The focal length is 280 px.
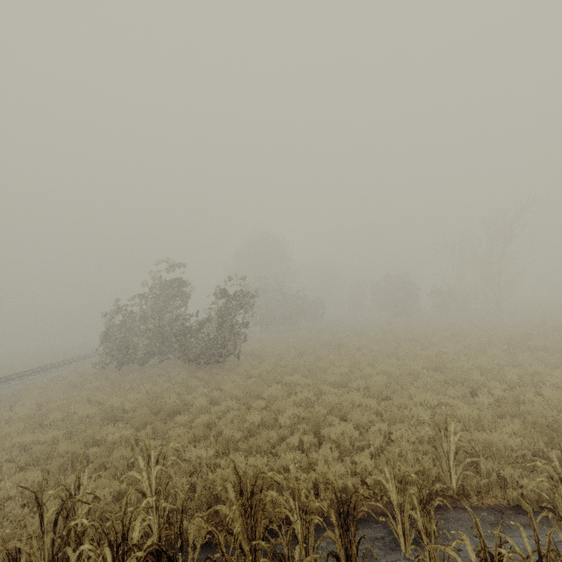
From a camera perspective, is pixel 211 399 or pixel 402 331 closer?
pixel 211 399

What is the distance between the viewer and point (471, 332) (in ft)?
60.6

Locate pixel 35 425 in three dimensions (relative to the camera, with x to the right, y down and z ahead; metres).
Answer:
(-8.37, 4.92, 9.58)

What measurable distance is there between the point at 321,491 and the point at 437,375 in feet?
24.9

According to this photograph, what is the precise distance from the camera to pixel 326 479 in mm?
5188

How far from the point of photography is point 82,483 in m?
6.25

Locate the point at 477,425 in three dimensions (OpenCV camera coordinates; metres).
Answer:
(4.41, 3.25, 6.32)

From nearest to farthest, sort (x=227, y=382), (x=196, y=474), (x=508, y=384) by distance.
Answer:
(x=196, y=474) < (x=508, y=384) < (x=227, y=382)

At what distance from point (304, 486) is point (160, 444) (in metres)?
4.19

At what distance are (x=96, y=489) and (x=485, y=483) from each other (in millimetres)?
7557

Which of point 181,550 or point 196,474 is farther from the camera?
point 196,474

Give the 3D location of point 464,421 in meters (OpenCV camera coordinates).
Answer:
(4.46, 3.41, 6.81)

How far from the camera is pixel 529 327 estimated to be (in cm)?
1895

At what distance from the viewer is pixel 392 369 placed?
38.4ft

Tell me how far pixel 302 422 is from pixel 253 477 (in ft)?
9.03

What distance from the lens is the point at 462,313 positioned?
106 ft

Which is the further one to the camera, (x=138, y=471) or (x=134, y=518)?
(x=138, y=471)

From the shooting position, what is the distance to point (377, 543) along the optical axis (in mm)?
4238

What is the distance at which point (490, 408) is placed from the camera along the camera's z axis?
25.2 feet

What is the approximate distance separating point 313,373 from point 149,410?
6.75 m

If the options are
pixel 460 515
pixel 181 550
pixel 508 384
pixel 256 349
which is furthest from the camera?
pixel 256 349
